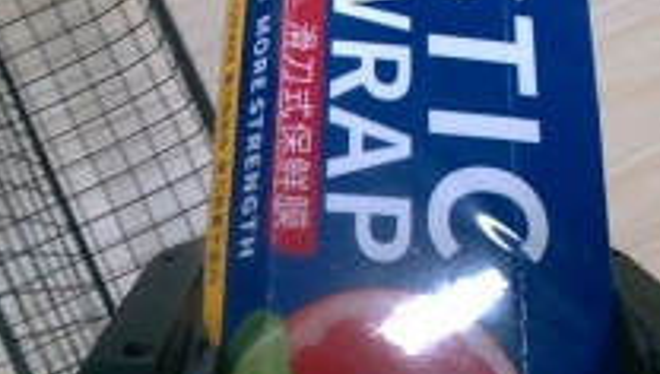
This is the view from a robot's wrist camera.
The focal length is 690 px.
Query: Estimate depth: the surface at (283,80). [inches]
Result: 3.5
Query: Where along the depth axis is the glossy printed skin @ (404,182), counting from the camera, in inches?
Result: 3.4
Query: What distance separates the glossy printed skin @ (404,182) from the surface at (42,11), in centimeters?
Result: 29.2
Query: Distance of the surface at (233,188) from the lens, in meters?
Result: 0.086
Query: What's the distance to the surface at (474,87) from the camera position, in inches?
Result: 3.6
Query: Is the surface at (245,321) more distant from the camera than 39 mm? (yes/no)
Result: yes
